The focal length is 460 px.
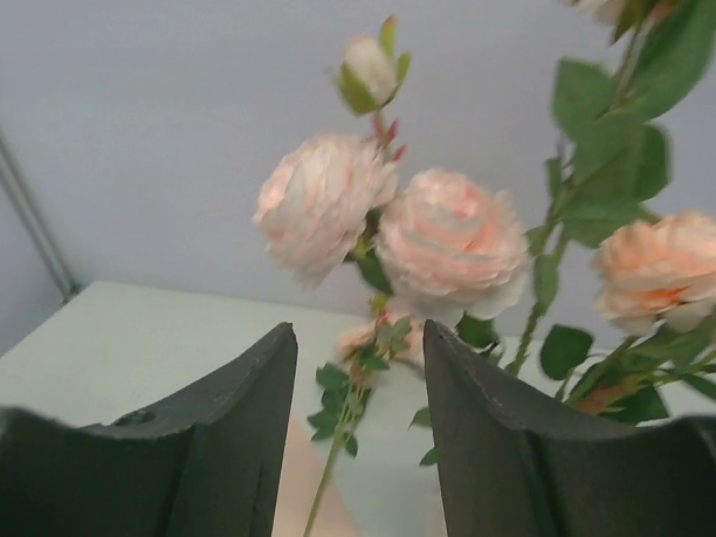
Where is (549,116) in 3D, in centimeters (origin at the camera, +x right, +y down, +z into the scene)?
(21.8, -17.3, 51.8)

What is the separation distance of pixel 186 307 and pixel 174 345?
0.100 meters

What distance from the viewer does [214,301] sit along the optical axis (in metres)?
0.811

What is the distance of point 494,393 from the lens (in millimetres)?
85

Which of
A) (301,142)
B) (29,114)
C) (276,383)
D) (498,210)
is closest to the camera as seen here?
(276,383)

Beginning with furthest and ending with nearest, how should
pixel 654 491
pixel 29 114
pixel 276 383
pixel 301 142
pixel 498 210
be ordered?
pixel 29 114 → pixel 301 142 → pixel 498 210 → pixel 276 383 → pixel 654 491

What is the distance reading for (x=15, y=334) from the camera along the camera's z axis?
2.711 ft

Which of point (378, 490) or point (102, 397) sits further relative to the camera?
point (102, 397)

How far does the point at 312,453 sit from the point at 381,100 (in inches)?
17.96

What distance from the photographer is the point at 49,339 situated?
75.4 cm

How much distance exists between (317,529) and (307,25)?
1.831 ft

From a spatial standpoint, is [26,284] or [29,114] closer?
[29,114]

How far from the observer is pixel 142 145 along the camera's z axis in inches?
26.82

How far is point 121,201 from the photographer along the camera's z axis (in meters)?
0.755

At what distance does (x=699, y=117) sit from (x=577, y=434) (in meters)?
0.566

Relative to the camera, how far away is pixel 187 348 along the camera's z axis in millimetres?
713

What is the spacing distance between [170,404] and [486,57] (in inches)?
20.53

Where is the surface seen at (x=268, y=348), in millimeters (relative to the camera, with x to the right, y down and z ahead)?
(-23, 20, 115)

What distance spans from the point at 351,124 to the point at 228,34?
0.598 feet

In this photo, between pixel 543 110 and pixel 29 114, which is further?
pixel 29 114

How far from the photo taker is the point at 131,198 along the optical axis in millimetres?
745

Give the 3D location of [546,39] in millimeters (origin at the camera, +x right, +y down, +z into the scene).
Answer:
(198, -240, 477)

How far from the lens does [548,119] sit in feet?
1.705
